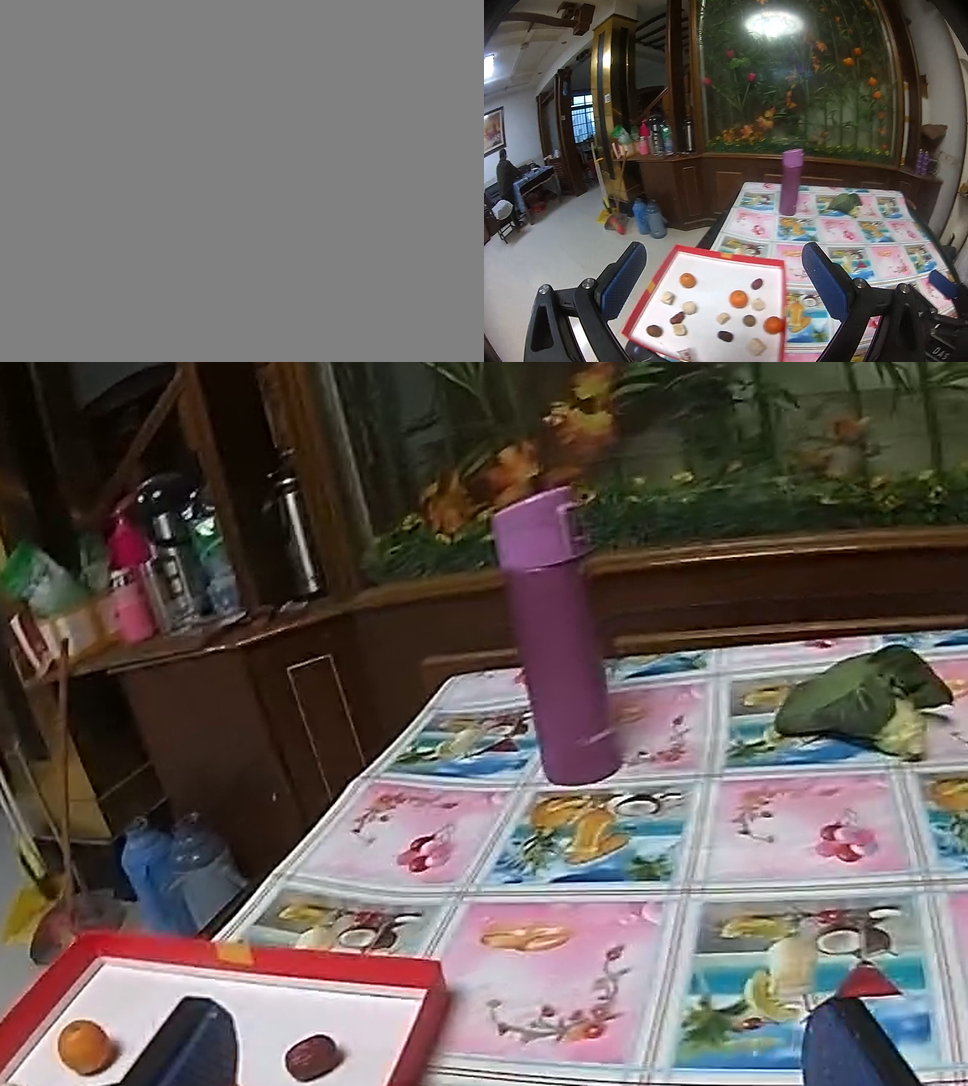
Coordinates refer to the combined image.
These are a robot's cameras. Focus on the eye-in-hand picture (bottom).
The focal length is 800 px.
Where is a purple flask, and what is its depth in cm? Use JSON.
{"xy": [556, 637], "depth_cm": 57.8}
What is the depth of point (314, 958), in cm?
44.0
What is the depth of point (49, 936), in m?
2.022
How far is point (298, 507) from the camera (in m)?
1.670
